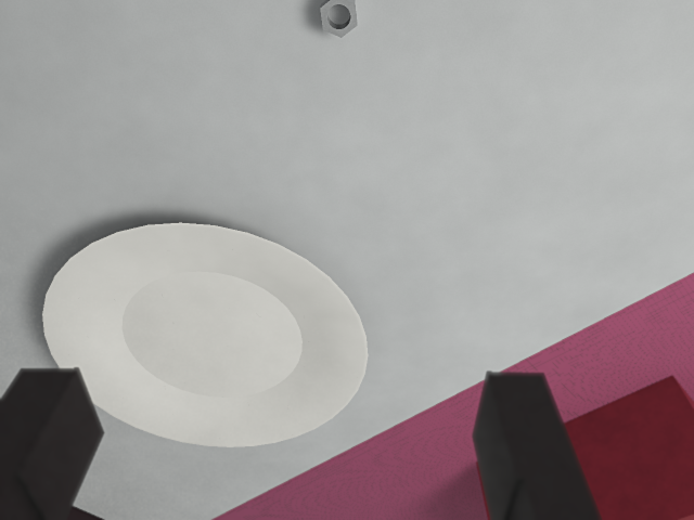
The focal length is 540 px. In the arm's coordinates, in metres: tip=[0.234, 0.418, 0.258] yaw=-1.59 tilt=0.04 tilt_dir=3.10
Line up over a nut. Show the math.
Nut: pixel (335, 27)
Going straight down, the gripper lands at: (329, 16)
Gap right in the picture ≈ 0.003 m
Gap up in the picture ≈ -0.004 m
Picture right, in the arm's axes = (cos(yaw), sin(yaw)) = (cos(-1.59), sin(-1.59)) = (-0.019, -1.000)
Picture up, in the arm's axes = (-sin(yaw), cos(yaw)) = (1.000, -0.019)
Move = gap right * picture right + gap up * picture up = 0.003 * (-0.019, -1.000) + (-0.004) * (1.000, -0.019) = (-0.004, -0.003) m
New position = tip + move = (0.234, 0.418) + (-0.004, -0.003) = (0.230, 0.415) m
Distance to move = sqrt((-0.004)^2 + (-0.003)^2) = 0.005 m
Lined up before the move (within 0.02 m)? 0.005 < 0.02, so yes
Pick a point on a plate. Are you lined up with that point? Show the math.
Plate: pixel (206, 335)
Going straight down, the gripper lands at: (329, 16)
Gap right in the picture ≈ -0.106 m
Gap up in the picture ≈ -0.252 m
Picture right, in the arm's axes = (cos(yaw), sin(yaw)) = (cos(-1.59), sin(-1.59)) = (-0.019, -1.000)
Picture up, in the arm's axes = (-sin(yaw), cos(yaw)) = (1.000, -0.019)
Move = gap right * picture right + gap up * picture up = -0.106 * (-0.019, -1.000) + (-0.252) * (1.000, -0.019) = (-0.250, 0.111) m
New position = tip + move = (0.234, 0.418) + (-0.250, 0.111) = (-0.016, 0.529) m
Distance to move = sqrt((-0.250)^2 + 0.111^2) = 0.274 m
Lined up (within 0.02 m)? 0.274 >= 0.02, so no
